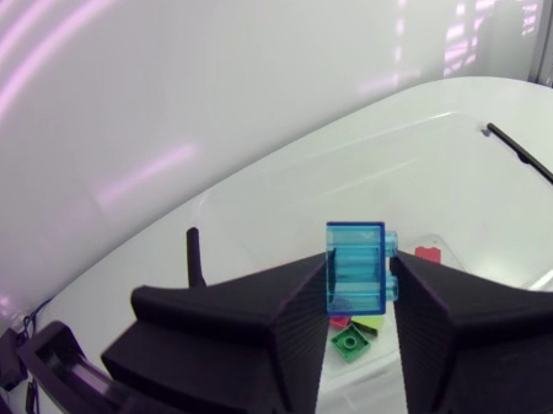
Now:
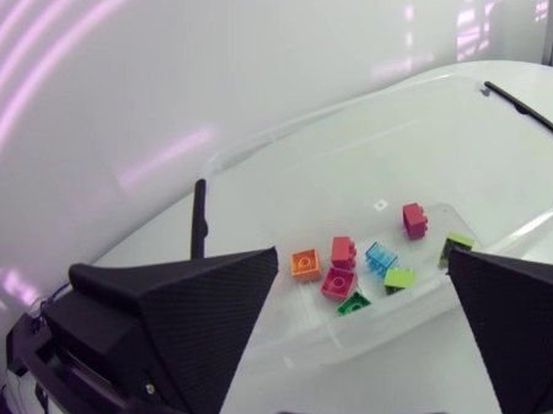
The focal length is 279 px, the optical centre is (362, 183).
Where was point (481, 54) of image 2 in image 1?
[467, 69]
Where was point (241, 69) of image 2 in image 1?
[225, 83]
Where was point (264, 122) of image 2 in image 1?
[247, 138]
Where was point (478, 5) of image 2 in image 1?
[468, 20]
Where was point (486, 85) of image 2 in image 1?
[487, 127]
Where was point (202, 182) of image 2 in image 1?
[194, 230]
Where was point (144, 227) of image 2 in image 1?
[124, 246]
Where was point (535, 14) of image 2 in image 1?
[522, 28]
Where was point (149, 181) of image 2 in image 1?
[128, 199]
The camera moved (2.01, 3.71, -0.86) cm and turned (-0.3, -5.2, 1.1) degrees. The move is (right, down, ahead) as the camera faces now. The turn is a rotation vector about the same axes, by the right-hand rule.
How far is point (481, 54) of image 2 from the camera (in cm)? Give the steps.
Same point in image 1: (467, 69)
Lens distortion: too large to triangulate
Depth: about 81.2 cm
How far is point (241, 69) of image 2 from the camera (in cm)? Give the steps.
Same point in image 1: (225, 83)
Lens distortion: too large to triangulate
Depth: about 42.6 cm
